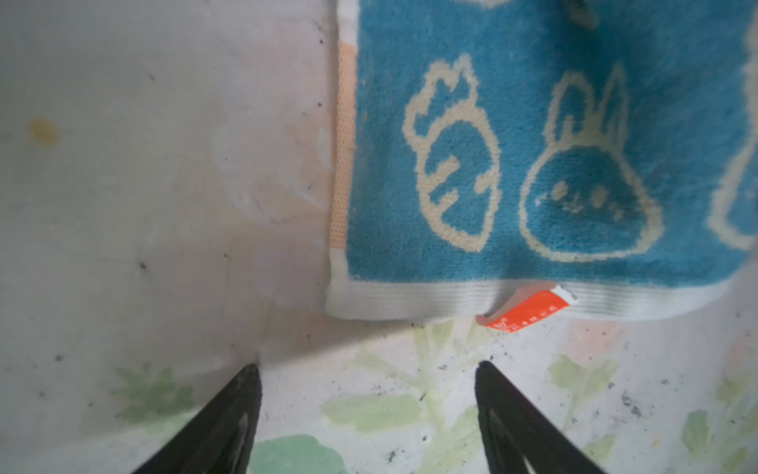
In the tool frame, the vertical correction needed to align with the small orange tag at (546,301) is 2 cm up.
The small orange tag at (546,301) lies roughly 7 cm from the fingertips.
